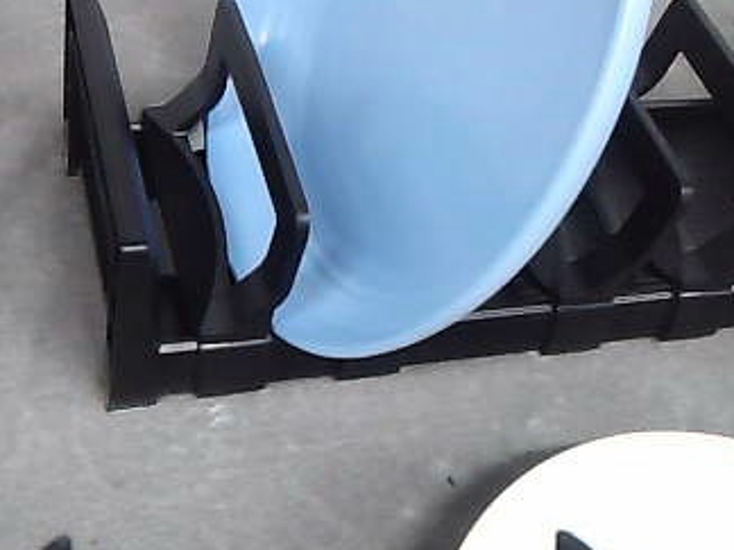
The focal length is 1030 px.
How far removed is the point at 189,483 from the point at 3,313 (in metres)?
0.089

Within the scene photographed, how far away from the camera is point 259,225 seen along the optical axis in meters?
0.360

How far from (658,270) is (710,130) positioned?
0.339 ft

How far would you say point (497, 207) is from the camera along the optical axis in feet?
0.938

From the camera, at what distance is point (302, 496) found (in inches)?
12.83

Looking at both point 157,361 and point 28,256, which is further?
point 28,256

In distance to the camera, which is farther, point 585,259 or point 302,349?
point 585,259

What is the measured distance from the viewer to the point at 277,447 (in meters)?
0.336

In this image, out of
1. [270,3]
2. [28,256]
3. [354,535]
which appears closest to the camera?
[354,535]

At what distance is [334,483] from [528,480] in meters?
0.062

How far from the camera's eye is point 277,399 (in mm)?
348

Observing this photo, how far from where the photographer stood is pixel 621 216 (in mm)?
396

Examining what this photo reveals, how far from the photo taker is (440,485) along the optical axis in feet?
1.120

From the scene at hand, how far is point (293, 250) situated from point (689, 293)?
0.546 feet

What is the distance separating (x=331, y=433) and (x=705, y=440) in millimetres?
125

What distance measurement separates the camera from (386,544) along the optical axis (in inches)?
12.71

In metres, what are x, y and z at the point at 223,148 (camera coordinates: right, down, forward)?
(-0.054, -0.047, 0.384)

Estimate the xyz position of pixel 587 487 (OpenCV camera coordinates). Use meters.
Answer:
(0.070, 0.068, 0.330)

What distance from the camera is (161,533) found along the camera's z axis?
0.307 meters

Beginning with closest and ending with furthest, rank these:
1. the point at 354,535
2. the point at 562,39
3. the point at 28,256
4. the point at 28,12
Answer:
the point at 562,39 < the point at 354,535 < the point at 28,256 < the point at 28,12

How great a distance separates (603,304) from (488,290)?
12.6cm

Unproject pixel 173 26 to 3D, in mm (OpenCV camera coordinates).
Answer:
(-86, -111, 460)

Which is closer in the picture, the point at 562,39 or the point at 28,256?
the point at 562,39
